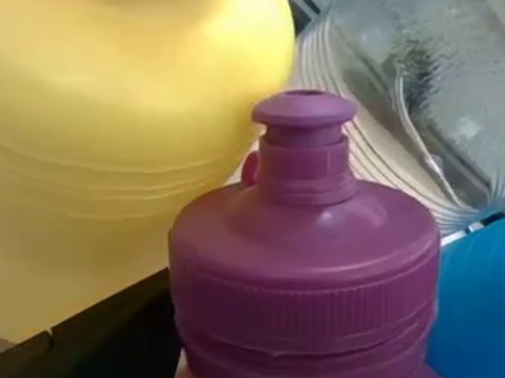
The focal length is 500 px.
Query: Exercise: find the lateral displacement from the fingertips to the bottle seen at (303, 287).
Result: left by 12 mm
